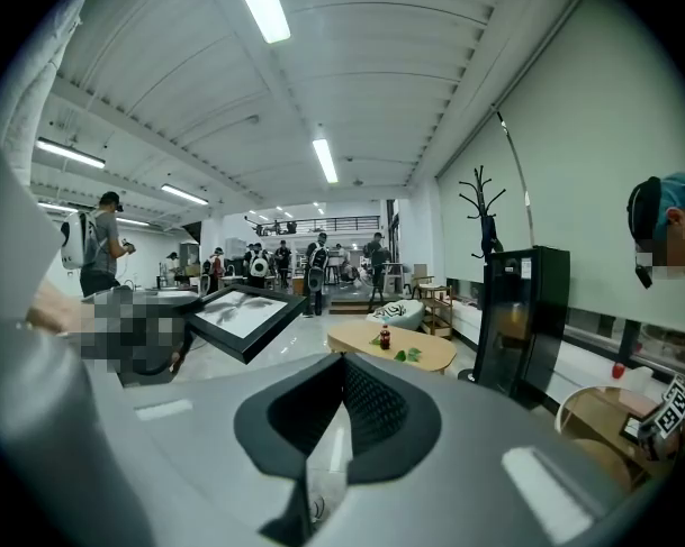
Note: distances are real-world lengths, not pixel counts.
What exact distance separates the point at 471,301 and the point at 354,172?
10.406 ft

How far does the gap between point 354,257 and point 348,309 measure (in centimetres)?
270.0

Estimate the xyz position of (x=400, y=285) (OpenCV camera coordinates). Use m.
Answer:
(1.458, 0.314, 4.111)

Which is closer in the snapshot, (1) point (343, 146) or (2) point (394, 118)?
(2) point (394, 118)

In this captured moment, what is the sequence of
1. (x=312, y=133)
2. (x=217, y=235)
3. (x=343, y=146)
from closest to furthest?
(x=312, y=133)
(x=343, y=146)
(x=217, y=235)

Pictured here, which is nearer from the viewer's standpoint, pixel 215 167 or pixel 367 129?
pixel 367 129

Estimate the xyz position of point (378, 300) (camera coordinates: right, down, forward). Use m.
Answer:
(0.738, 0.558, 3.439)

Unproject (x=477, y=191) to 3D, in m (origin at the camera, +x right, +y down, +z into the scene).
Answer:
(1.101, -0.663, 1.078)

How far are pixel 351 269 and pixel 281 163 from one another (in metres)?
3.966

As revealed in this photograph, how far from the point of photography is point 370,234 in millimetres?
5844

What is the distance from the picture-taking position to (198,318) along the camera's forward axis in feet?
0.576

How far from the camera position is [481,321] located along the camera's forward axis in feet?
3.651

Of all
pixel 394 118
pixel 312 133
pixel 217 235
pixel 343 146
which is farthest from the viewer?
pixel 217 235

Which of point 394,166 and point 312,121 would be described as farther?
point 394,166

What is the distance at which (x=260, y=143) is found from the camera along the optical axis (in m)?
2.053

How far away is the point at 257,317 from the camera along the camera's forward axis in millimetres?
188

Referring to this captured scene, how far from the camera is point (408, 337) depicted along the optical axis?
122.6cm

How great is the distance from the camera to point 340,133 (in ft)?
6.679

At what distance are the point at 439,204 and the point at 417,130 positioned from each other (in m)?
1.344

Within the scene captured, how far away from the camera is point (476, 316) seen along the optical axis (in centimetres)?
167.9

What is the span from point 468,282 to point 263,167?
406.8 centimetres

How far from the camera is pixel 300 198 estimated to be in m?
4.060

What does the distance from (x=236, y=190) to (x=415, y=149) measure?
3.714 metres
